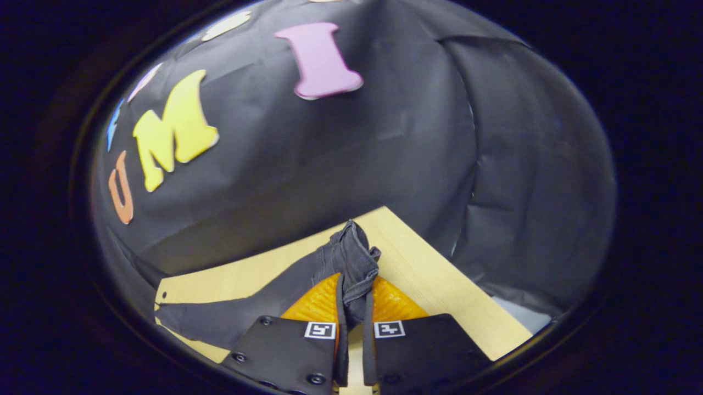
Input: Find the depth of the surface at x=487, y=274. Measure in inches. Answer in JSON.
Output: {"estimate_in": 25.7}
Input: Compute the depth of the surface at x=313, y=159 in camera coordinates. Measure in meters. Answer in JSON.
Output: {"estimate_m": 0.391}
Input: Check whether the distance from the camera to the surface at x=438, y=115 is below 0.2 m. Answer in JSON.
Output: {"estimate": false}
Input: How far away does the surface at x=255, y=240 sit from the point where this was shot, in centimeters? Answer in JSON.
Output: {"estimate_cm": 42.5}
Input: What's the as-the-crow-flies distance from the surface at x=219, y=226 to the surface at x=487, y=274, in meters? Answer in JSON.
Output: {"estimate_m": 1.169}
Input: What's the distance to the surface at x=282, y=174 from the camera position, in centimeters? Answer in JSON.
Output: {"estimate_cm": 38.0}
